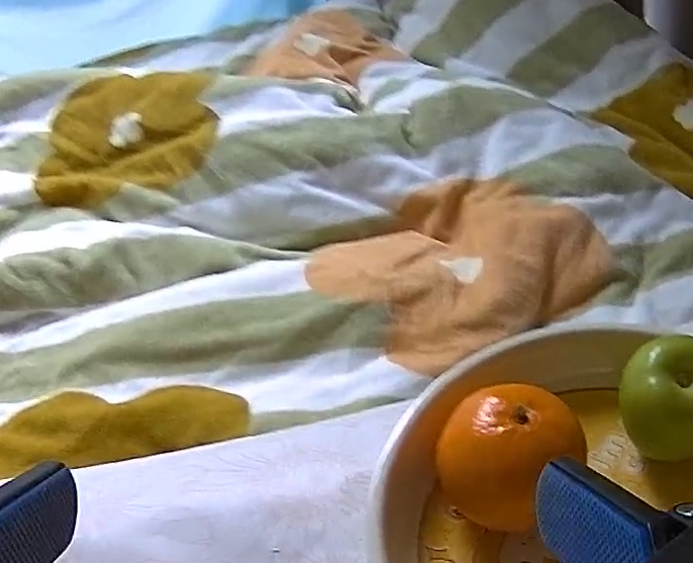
camera range to the point at (436,159): 80.8 cm
Euclidean the point at (125,152)–the point at (93,241): 15.5 cm
nearest to cam (the point at (452,332)|the point at (126,17)): The point at (452,332)
spatial distance the point at (126,17) to the point at (452,332): 104.4 cm
